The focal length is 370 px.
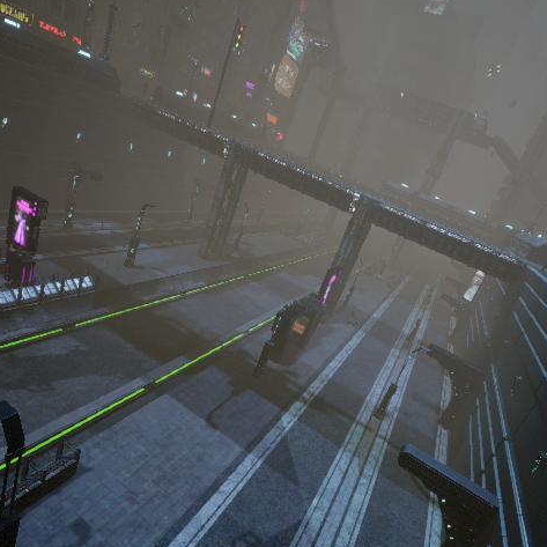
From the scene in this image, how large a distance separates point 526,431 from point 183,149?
46.2m

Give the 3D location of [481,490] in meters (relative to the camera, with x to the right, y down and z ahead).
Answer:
(7.56, 7.86, 12.70)

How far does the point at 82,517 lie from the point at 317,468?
9.93 meters

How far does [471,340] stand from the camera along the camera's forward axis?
103 ft

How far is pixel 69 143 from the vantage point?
3623 cm

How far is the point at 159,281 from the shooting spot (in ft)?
103

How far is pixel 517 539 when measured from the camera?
10.3 meters

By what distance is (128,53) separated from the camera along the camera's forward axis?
2008 inches

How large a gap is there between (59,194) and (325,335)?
28.7 metres

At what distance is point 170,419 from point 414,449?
11.2 m

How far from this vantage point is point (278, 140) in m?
75.3

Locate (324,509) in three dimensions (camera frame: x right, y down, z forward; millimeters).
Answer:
(2292, 10318, 16026)

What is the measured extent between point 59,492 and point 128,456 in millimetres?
2581

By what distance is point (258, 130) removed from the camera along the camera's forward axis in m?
61.2

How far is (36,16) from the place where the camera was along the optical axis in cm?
3952

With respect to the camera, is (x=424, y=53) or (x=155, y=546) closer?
(x=155, y=546)

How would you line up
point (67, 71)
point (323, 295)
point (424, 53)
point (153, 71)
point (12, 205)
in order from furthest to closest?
point (424, 53) → point (153, 71) → point (67, 71) → point (323, 295) → point (12, 205)

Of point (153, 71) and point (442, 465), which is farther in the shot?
point (153, 71)

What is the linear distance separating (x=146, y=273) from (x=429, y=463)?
83.3 ft

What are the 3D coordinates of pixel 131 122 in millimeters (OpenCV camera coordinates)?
(-14555, -15775, 40148)

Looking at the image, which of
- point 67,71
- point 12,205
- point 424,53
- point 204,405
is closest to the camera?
point 204,405

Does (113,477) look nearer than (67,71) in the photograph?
Yes

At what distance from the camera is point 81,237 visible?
111 ft
